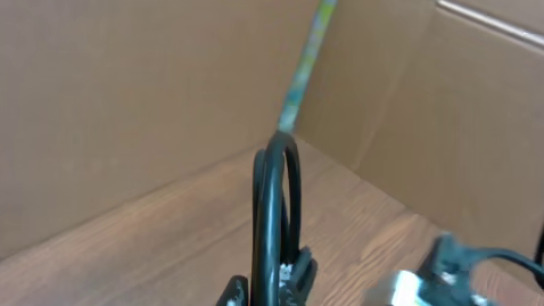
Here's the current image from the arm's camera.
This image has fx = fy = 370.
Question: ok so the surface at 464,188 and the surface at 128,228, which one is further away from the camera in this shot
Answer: surface at 464,188

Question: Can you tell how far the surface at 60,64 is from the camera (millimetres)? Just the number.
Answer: 456

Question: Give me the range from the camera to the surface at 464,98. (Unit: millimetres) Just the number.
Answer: 750

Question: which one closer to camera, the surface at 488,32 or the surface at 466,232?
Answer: surface at 488,32

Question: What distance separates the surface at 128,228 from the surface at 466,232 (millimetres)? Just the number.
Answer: 716

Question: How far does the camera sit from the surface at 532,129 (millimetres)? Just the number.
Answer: 693

